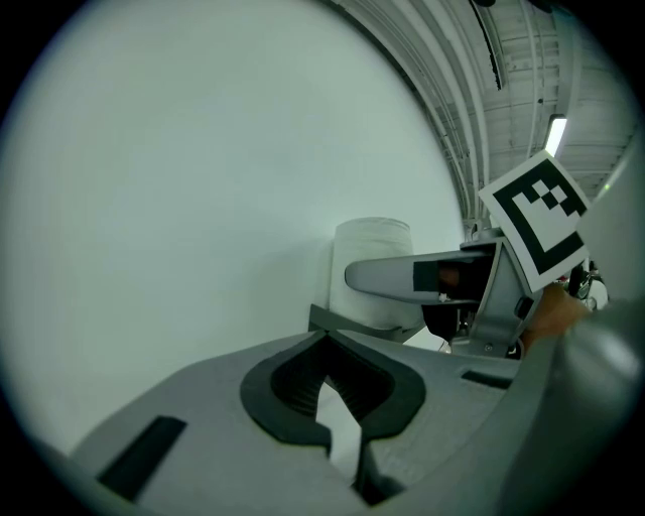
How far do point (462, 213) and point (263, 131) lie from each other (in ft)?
11.921

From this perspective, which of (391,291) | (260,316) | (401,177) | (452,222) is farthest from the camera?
(452,222)

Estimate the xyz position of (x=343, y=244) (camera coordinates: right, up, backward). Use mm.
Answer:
(19, 12, -148)

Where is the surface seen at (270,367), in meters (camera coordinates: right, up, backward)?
(-0.023, -0.047, -0.054)

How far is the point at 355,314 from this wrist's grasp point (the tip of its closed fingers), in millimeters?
34

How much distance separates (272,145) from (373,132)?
287 mm

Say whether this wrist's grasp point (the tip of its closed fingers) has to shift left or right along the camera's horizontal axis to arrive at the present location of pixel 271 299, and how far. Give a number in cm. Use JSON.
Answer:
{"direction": "left", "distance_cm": 6.2}

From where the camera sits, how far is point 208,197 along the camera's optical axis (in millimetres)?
110

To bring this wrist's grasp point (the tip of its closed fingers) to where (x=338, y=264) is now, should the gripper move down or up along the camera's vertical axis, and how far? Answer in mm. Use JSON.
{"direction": "up", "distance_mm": 46}

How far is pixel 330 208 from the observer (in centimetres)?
20.2

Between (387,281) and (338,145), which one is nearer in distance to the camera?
(387,281)

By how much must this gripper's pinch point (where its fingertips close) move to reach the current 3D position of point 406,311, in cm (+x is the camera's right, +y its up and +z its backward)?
(6.8, 0.3, -1.6)

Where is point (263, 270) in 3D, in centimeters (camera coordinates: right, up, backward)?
(-6.0, -1.4, -14.5)

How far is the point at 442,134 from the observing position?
1.014 metres

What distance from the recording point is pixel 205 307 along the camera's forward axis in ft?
0.358

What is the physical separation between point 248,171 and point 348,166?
16.5 cm

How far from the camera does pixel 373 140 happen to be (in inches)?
11.39

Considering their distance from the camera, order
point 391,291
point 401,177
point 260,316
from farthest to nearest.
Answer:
1. point 401,177
2. point 260,316
3. point 391,291

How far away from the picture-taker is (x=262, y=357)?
6.2 centimetres

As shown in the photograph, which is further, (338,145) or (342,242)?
(338,145)

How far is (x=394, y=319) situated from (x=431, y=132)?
1757mm

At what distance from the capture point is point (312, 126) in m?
0.182

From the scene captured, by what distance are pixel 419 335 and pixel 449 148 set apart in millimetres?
1883

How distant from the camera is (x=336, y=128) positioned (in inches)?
8.38

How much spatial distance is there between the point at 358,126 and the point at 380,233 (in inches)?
11.00

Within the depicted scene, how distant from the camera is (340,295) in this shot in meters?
0.149
